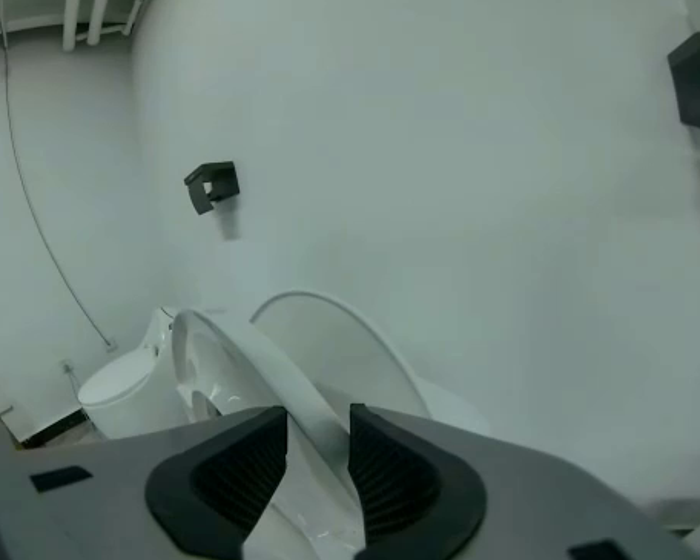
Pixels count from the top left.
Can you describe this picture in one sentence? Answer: A robot or hand-held gripper with two black ribbed fingers is at the raised seat of a white toilet, with a second white toilet to the left and dark holders on the pale wall.
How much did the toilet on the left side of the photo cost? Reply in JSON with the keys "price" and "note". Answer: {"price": null, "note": "The price can't be told from the photo."}
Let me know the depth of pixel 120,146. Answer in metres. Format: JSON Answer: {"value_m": 0.931}
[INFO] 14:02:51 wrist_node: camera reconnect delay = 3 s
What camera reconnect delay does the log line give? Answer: 3 s
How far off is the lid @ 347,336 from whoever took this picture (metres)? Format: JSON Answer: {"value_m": 0.189}
